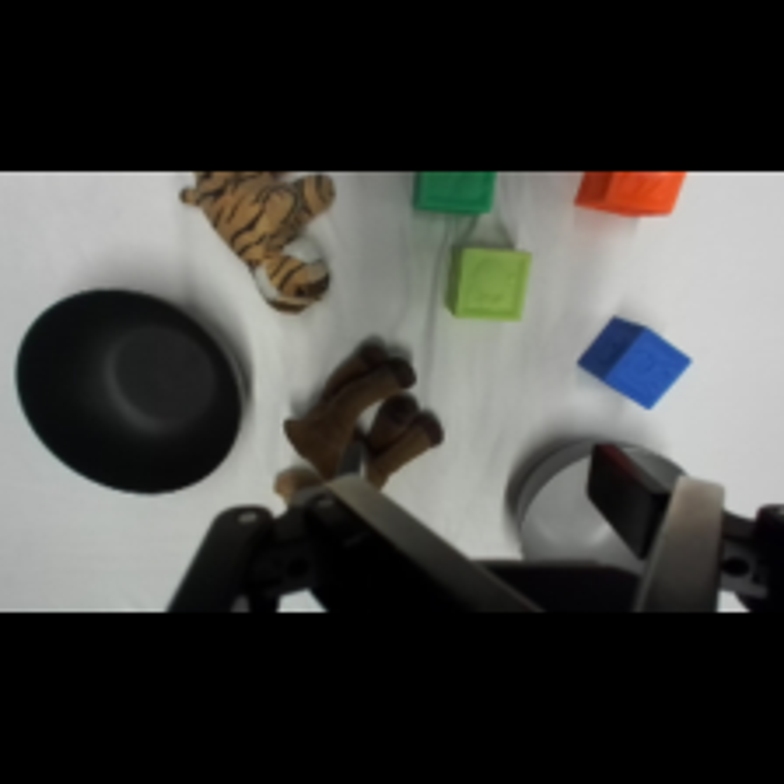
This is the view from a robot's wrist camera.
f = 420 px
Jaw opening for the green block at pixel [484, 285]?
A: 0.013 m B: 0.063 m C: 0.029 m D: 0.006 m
B
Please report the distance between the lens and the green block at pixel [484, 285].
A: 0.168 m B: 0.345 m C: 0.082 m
B
